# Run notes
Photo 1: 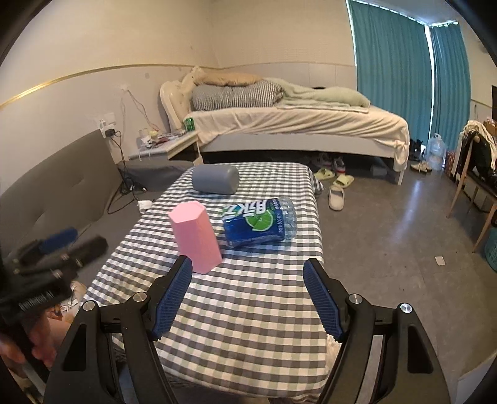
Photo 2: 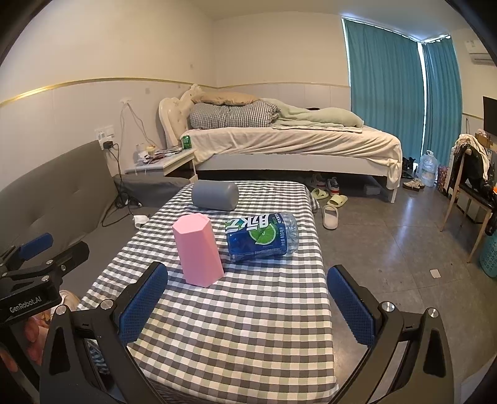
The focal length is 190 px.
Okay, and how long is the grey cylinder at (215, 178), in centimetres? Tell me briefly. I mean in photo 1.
Roughly 11.7 centimetres.

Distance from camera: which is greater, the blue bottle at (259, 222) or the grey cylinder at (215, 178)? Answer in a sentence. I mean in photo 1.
I'd go with the grey cylinder.

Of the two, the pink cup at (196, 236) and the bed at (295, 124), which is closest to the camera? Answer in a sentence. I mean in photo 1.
Pretty sure it's the pink cup.

